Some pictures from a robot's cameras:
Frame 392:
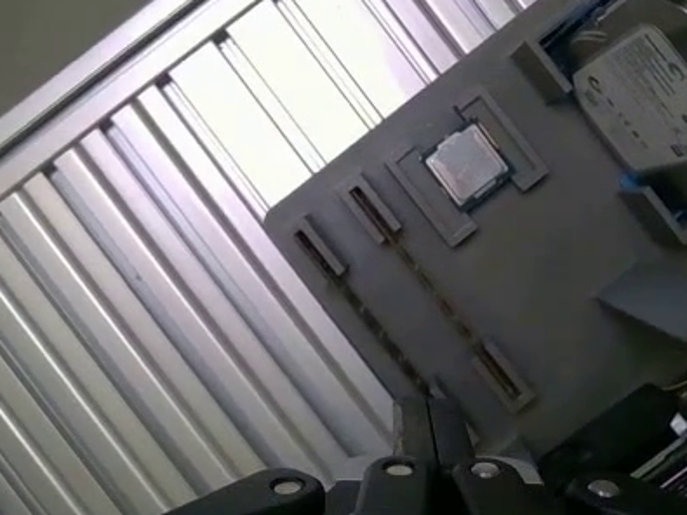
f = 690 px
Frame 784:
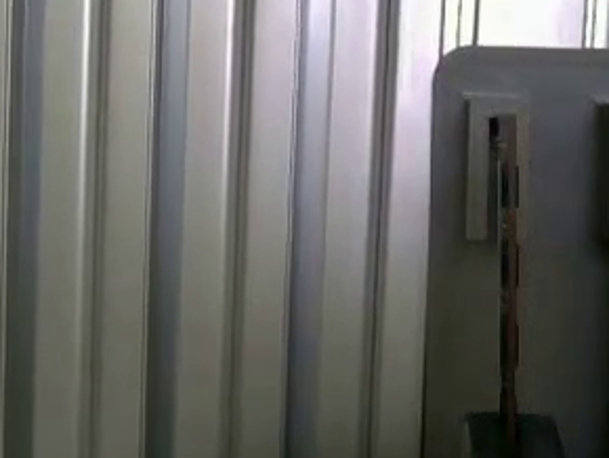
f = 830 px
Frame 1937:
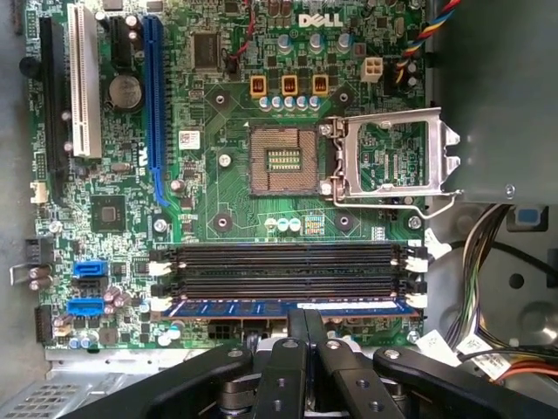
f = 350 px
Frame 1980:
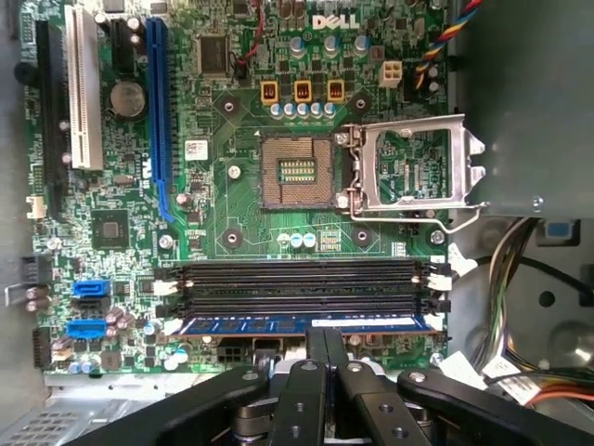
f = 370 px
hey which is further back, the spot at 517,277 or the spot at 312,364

The spot at 517,277

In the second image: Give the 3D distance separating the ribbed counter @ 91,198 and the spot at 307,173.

6.0 centimeters

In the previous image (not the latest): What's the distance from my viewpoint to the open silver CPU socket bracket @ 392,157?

21.0 centimeters

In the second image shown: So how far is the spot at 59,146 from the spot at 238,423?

9.1 centimeters

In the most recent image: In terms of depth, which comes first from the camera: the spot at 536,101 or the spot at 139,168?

The spot at 536,101

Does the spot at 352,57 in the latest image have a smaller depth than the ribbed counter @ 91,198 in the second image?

Yep

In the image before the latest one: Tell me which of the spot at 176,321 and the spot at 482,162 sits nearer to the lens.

The spot at 482,162

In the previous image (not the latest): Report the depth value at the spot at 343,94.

20.7 centimeters

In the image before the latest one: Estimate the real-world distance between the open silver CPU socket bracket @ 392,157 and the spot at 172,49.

15.0 centimeters

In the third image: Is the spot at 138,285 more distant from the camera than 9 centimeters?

Yep

